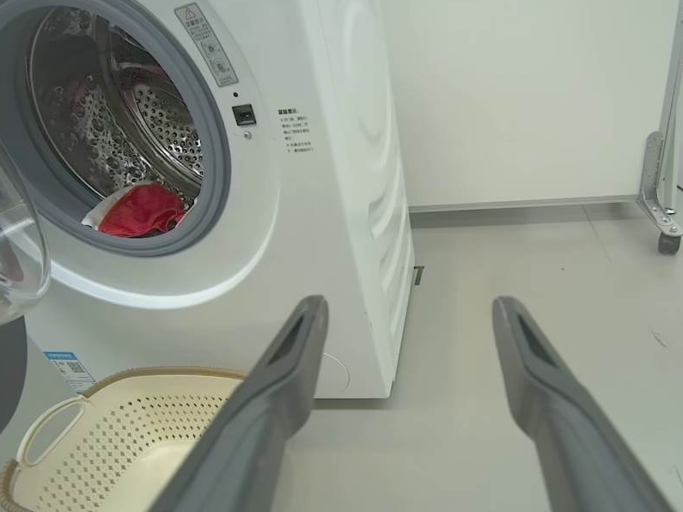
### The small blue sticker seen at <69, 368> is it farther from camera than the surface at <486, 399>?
yes

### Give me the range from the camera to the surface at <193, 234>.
around 58.6 centimeters

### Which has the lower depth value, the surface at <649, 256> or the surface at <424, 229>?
the surface at <649, 256>

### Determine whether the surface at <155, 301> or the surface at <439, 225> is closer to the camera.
the surface at <155, 301>

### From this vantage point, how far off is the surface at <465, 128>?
around 101.2 centimeters

